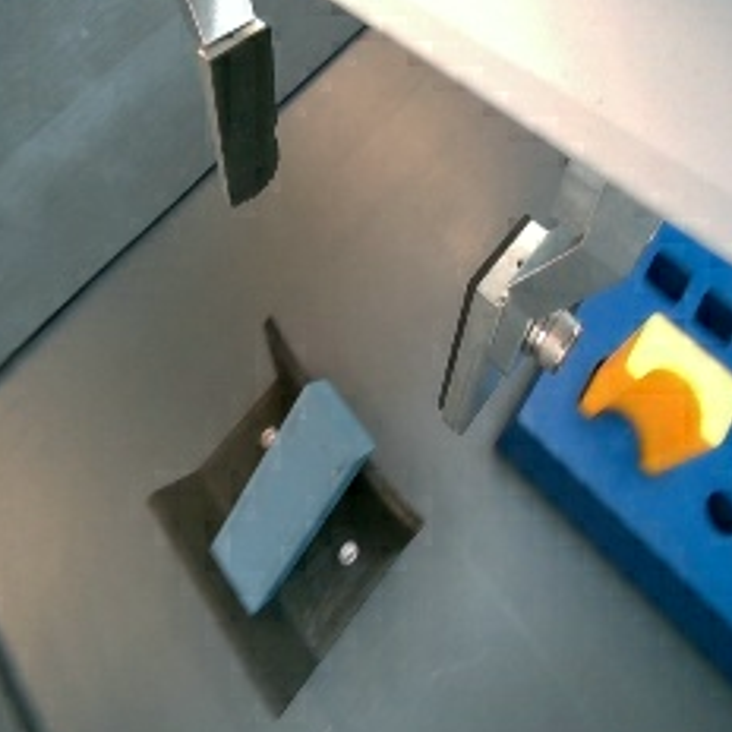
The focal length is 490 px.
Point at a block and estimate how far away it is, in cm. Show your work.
Position in the image: (320, 446)
Opposite edges: (253, 473), (323, 521)
Apparent span = √((323 - 253)² + (521 - 473)²) = 85 px
True span ≈ 4.4 cm
Depth = focal length × true span / apparent span = 490 × 4.4 / 85 = 25.4 cm
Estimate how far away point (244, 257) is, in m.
0.376
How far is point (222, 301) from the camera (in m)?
0.367
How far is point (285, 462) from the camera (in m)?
0.264
